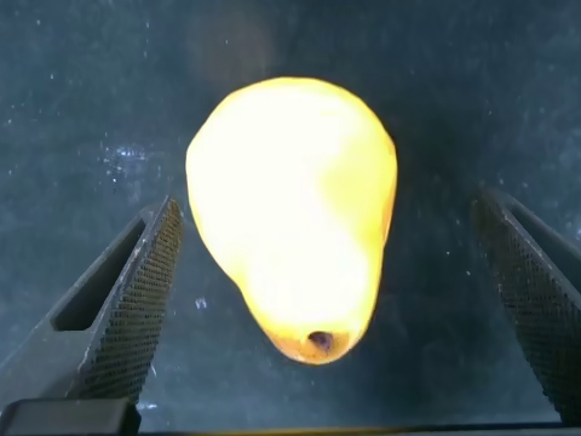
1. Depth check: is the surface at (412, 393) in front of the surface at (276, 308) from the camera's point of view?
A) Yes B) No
B)
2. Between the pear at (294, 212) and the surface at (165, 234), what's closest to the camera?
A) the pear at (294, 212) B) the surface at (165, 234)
A)
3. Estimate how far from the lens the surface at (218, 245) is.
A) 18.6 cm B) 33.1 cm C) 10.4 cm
C)
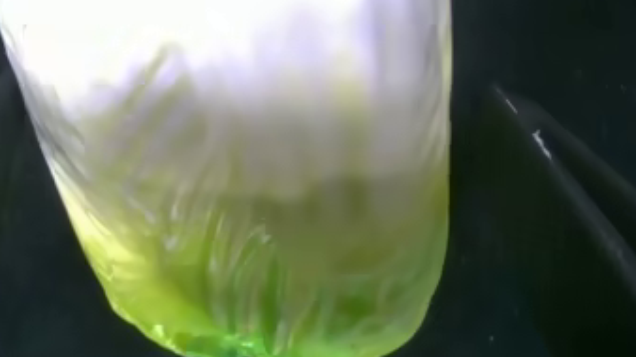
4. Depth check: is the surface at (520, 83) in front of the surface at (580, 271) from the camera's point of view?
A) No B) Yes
A)
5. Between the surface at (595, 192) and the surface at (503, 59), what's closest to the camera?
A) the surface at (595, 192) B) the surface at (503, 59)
A)
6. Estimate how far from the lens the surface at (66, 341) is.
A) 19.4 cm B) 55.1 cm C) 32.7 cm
A)
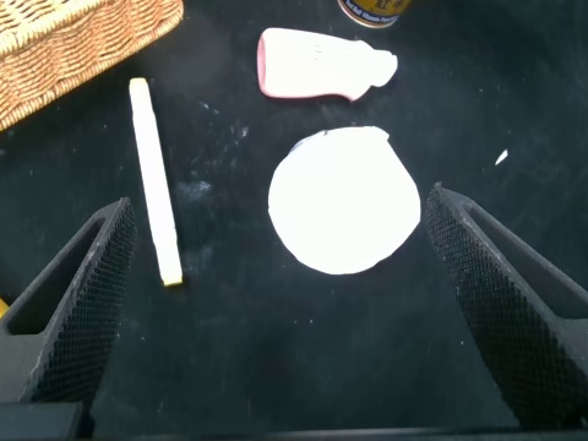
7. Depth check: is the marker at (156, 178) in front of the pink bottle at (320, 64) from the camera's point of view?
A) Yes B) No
A)
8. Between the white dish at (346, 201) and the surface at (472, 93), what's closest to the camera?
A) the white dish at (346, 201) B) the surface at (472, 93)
A)
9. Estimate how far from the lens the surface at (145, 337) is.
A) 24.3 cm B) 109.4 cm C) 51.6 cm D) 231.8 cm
A)
